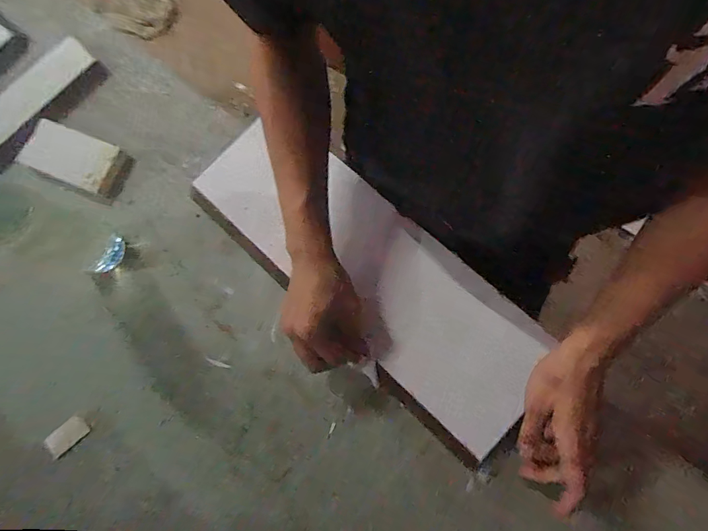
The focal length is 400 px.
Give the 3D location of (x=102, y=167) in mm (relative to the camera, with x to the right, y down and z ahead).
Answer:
(-331, -130, 529)

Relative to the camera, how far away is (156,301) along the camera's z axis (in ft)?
1.638

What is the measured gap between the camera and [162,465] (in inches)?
17.41

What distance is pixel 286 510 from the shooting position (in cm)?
44.2

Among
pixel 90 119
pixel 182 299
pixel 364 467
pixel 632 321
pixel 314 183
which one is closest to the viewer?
pixel 632 321

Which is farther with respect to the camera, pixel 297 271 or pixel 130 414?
pixel 130 414

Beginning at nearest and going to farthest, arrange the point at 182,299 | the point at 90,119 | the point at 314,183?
1. the point at 314,183
2. the point at 182,299
3. the point at 90,119

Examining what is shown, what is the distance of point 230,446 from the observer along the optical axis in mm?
451

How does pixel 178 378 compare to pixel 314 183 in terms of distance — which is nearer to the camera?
pixel 314 183

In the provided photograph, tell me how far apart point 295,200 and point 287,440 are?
27.0cm

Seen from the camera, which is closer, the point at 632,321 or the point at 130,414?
the point at 632,321

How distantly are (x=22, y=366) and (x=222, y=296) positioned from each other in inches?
10.01

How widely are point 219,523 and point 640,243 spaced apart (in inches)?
19.35

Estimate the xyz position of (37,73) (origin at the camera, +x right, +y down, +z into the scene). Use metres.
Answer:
(-0.469, -0.285, 0.597)

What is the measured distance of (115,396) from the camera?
0.476 meters

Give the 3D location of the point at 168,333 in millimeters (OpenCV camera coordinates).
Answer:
(-225, 83, 489)

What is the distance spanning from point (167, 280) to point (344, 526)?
0.355 metres

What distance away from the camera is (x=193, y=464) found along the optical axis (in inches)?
17.34

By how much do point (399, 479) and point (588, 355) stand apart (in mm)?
243

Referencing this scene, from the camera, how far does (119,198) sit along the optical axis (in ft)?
1.754

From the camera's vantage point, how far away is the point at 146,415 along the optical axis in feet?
1.524

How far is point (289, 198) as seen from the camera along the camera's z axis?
402 mm

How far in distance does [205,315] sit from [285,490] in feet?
0.724
